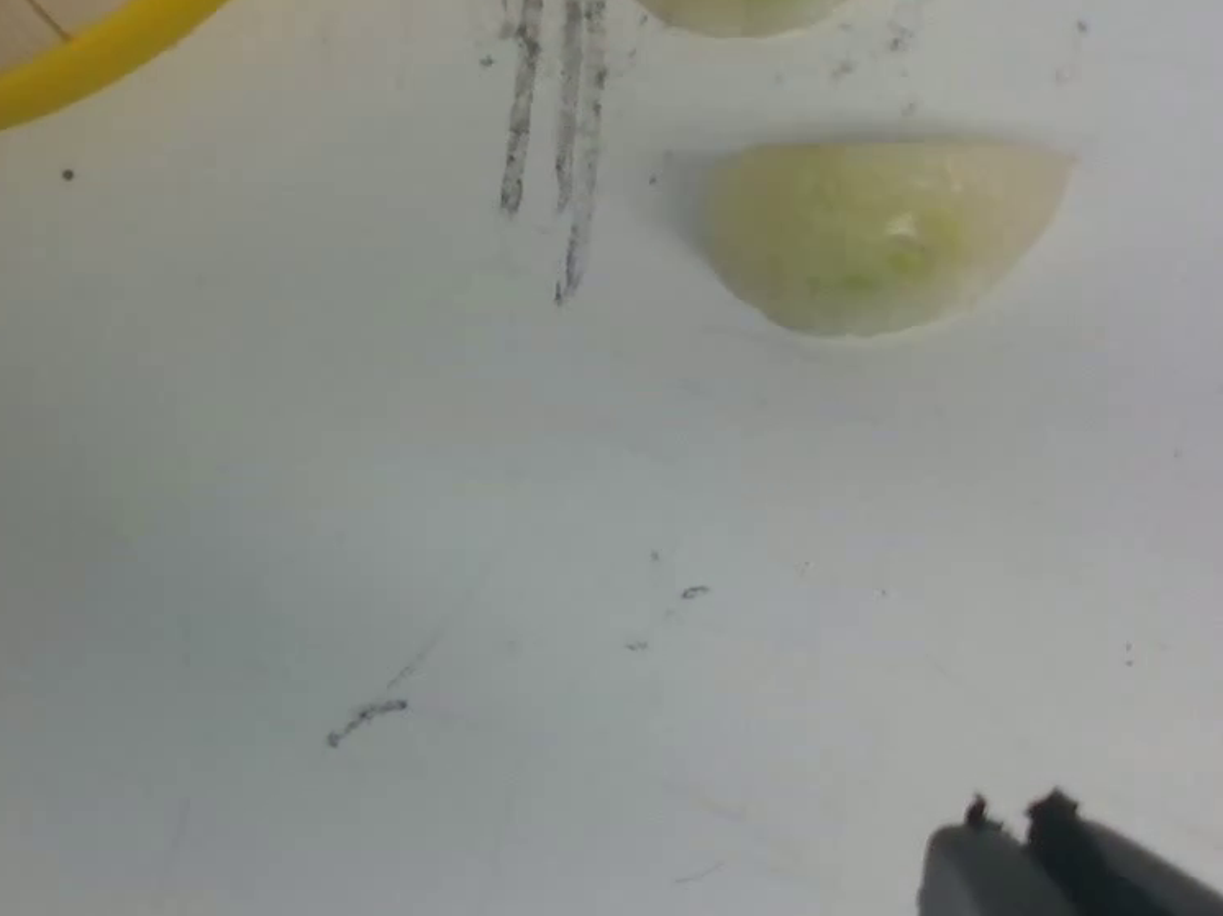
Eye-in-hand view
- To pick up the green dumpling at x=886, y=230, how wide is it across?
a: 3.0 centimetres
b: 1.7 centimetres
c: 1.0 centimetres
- a
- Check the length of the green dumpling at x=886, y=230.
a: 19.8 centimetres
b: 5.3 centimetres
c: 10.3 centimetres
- b
